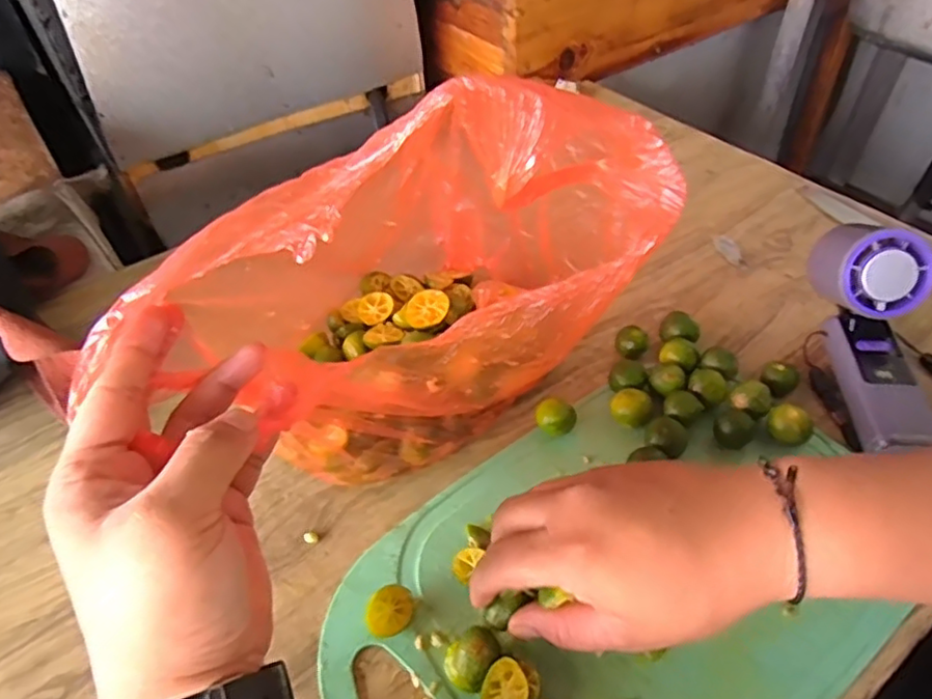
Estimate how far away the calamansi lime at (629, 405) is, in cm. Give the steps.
Edges: (609, 407), (654, 407)
Physical size ≈ 3.0 cm
Apparent size = 654 - 609 = 45 px
Focal length ≈ 650 px
Distance from the camera = focal length · physical size / apparent size = 650 · 3.0 / 45 = 43.3 cm
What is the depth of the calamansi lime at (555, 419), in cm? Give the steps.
Edges: (534, 416), (577, 416)
Physical size ≈ 2.8 cm
Apparent size = 577 - 534 = 43 px
Distance from the camera = focal length · physical size / apparent size = 650 · 2.8 / 43 = 42.3 cm
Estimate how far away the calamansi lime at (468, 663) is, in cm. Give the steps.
Edges: (489, 628), (454, 686)
Physical size ≈ 3.4 cm
Apparent size = √((489 - 454)² + (686 - 628)²) = 68 px
Distance from the camera = focal length · physical size / apparent size = 650 · 3.4 / 68 = 32.5 cm
